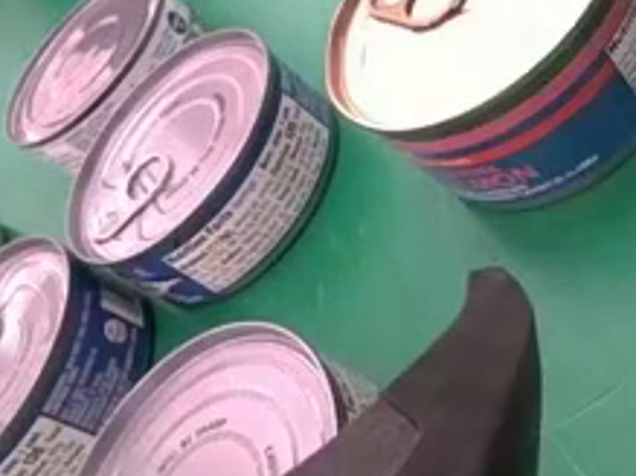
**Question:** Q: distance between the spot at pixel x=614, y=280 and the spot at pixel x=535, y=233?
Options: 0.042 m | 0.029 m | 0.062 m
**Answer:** 0.029 m

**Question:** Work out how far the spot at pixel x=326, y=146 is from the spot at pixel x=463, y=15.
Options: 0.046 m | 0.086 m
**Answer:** 0.086 m

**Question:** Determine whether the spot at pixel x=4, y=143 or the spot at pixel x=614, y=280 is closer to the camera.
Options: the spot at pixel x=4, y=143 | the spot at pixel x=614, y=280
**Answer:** the spot at pixel x=614, y=280

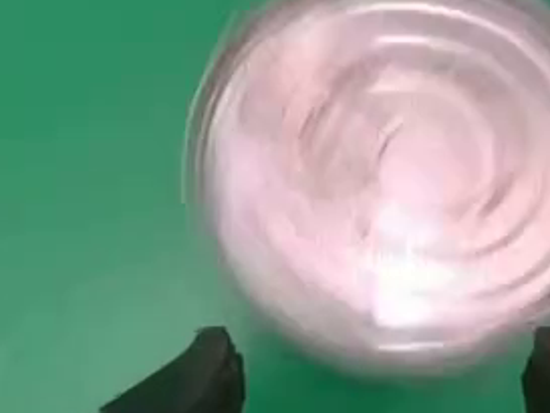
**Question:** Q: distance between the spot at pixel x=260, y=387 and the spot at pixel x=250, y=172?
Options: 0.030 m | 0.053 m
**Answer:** 0.053 m

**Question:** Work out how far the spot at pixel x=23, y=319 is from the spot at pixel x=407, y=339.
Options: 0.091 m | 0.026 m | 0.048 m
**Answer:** 0.091 m

